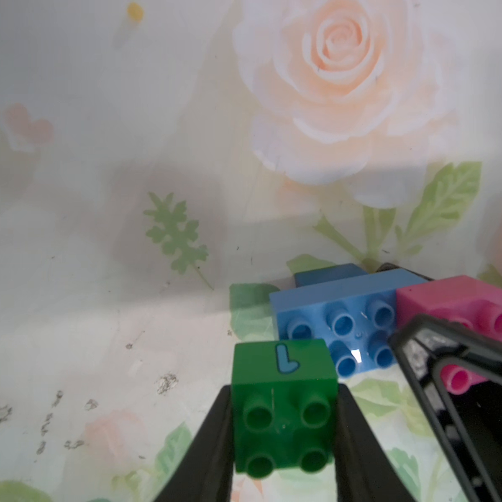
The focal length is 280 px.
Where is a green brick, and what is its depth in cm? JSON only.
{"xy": [283, 393], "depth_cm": 7.7}
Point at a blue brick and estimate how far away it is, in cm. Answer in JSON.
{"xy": [344, 311], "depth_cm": 11.1}
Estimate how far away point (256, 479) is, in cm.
6.1
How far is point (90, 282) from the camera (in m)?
0.127
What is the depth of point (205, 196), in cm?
13.3
